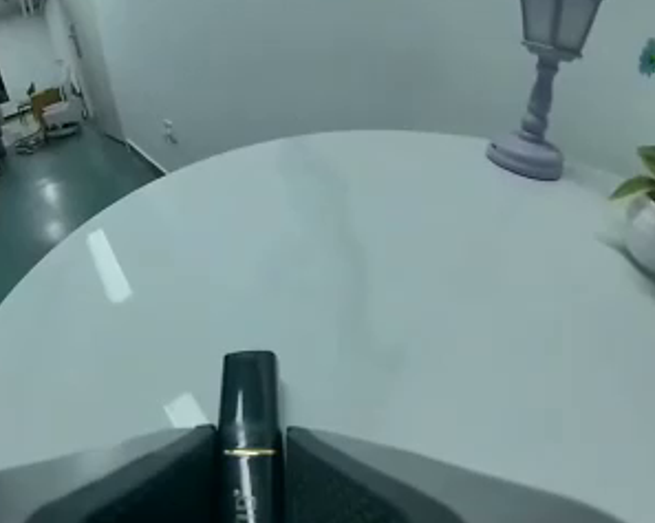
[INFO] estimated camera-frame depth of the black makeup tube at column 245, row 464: 9.6 cm.
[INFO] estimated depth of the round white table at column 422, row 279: 18.3 cm.
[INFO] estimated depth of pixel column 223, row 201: 24.0 cm.
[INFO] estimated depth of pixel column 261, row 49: 73.9 cm.
